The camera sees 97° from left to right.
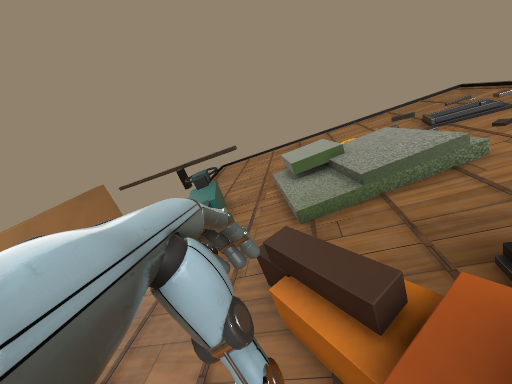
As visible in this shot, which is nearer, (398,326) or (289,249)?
(398,326)

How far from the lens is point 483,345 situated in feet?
0.63

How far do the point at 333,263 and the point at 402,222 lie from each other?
0.36 metres

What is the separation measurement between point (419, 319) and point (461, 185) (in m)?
0.53

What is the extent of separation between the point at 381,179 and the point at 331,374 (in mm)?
549

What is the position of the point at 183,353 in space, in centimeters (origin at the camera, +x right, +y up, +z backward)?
(-14.3, -31.8, -44.8)

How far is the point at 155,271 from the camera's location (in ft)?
0.29

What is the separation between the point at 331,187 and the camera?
0.77 meters

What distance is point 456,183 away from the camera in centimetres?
62.6

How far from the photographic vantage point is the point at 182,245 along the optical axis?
4.07 inches

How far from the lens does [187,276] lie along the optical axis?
97 mm

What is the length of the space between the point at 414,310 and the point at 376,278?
0.226ft

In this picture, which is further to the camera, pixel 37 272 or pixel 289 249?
pixel 289 249

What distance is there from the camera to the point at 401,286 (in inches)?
10.44

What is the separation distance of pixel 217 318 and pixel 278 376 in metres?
0.05

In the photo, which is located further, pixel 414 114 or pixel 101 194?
pixel 101 194

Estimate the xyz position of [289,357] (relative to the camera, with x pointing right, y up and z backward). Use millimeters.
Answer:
(54, -269, -369)

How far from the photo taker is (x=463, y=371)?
0.18 metres

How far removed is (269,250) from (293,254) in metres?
0.07

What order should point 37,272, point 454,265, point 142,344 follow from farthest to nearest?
point 142,344, point 454,265, point 37,272

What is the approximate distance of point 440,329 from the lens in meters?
0.21

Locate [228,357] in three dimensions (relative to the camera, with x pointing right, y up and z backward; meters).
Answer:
(-0.013, -0.077, -0.105)

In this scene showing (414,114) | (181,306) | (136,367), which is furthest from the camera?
(414,114)
